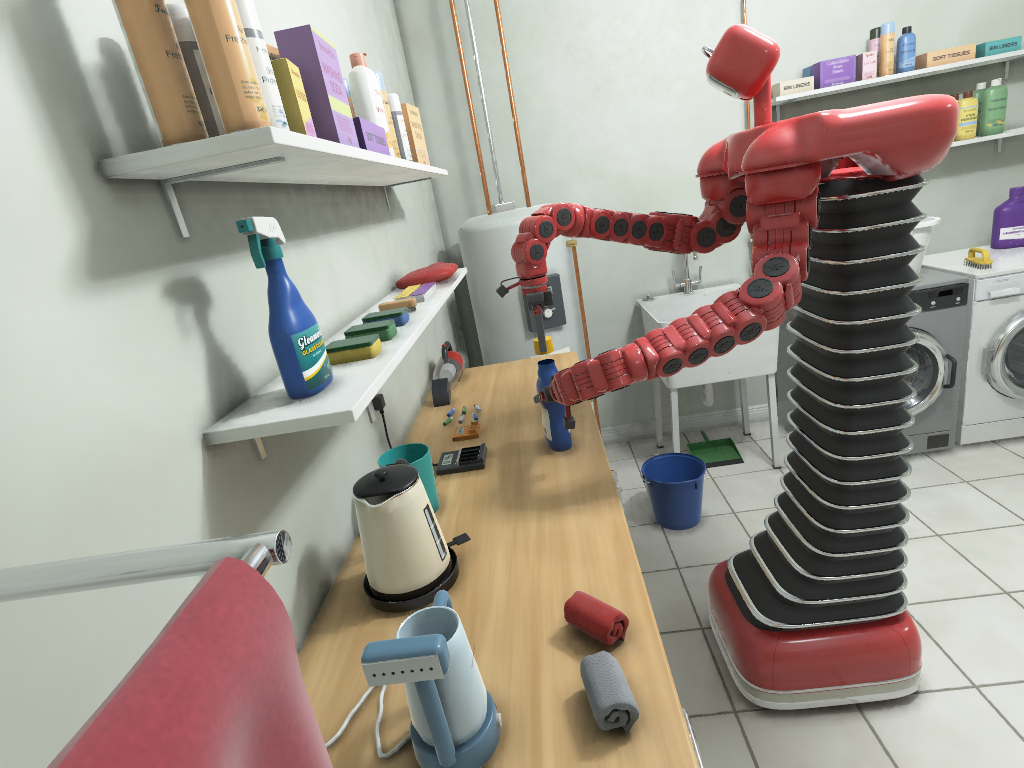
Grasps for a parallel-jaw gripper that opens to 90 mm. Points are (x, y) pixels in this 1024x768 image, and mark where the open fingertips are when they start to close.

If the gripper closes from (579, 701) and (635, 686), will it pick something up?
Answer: Yes

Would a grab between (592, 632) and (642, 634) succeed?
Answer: No

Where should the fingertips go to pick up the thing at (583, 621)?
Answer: [[601, 648], [632, 619]]

